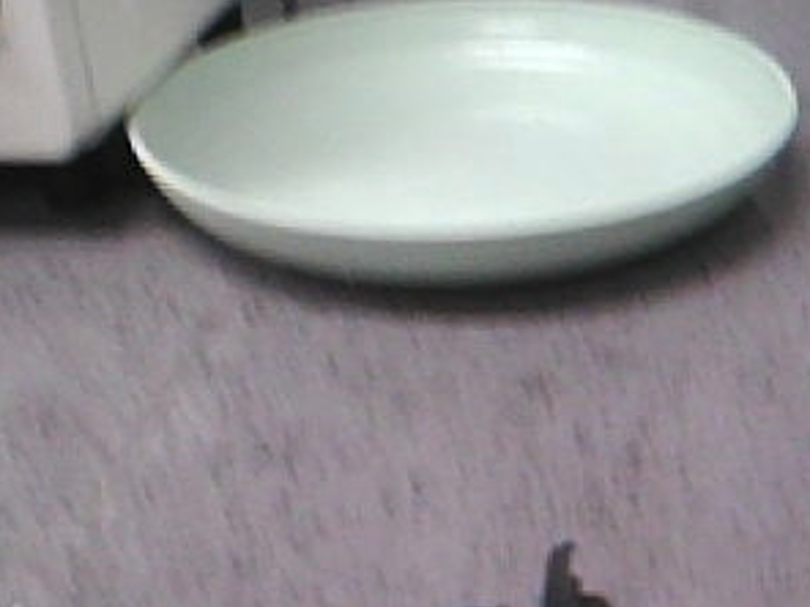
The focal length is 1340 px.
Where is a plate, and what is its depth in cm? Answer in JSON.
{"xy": [441, 138], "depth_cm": 43.8}
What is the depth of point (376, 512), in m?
0.274
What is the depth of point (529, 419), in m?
0.302
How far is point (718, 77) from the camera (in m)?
0.435
